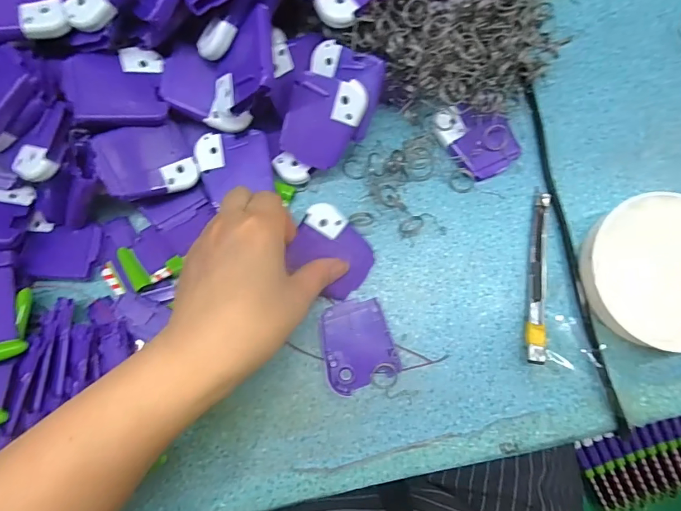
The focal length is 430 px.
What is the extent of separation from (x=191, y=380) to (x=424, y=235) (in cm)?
19.8

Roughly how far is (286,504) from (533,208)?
0.280m

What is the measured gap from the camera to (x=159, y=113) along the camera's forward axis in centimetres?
29.2

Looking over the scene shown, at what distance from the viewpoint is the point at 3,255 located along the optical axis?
28.8 centimetres

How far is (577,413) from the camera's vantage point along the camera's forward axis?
1.005 ft

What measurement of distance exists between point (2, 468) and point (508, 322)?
12.15 inches

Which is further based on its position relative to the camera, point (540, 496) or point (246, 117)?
point (540, 496)

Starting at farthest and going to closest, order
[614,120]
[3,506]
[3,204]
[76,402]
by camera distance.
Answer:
1. [614,120]
2. [3,204]
3. [76,402]
4. [3,506]

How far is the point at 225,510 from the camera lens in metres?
0.292

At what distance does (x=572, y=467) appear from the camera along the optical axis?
412mm

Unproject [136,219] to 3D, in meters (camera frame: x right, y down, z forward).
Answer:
(-0.157, -0.027, 0.327)

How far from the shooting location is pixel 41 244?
0.311 meters

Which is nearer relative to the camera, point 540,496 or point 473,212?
point 473,212

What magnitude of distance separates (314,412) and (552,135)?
28.0 cm

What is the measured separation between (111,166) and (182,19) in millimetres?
108

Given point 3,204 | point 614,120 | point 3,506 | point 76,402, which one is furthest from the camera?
point 614,120

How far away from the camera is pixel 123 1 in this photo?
0.840 feet

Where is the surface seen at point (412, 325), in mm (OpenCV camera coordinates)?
(53, 52, 317)

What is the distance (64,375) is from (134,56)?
0.220 m

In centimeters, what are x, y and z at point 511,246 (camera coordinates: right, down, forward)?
(12.9, -0.7, 32.8)

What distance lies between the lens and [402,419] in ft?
0.998

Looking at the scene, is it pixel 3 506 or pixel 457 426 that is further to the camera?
pixel 457 426

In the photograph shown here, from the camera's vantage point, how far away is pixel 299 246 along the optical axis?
0.292 meters
